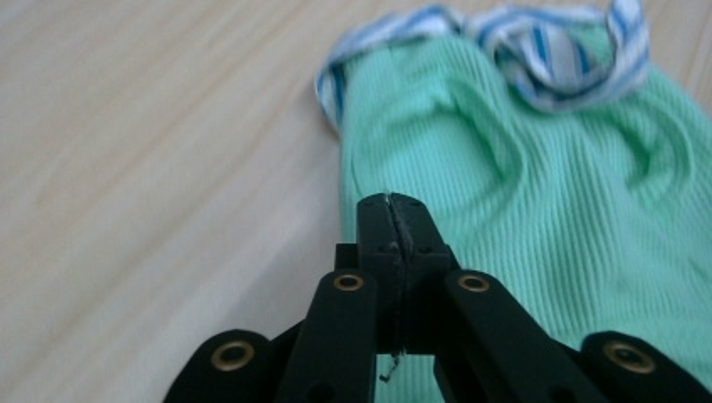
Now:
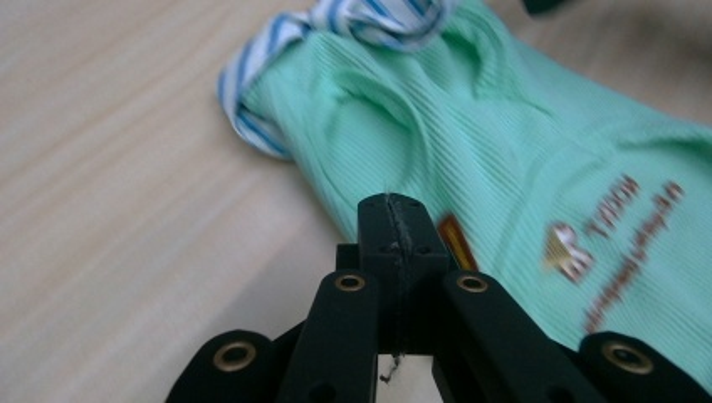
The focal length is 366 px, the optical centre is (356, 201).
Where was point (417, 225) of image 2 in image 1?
on the gripper
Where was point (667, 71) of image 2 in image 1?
out of view
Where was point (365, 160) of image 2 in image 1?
hidden
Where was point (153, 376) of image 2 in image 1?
out of view
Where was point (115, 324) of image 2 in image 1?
out of view
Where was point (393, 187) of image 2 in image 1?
hidden
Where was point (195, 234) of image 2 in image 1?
hidden
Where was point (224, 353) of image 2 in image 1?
on the gripper
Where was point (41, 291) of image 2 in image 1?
out of view
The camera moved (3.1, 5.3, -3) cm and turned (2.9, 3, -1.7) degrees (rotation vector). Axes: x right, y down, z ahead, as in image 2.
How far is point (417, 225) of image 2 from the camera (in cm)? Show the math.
Same point in image 1: it moves with the camera, so can't triangulate
Depth ≈ 8.3 cm
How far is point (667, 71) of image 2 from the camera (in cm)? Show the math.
Same point in image 1: out of view, so can't triangulate
Depth ≈ 20.9 cm
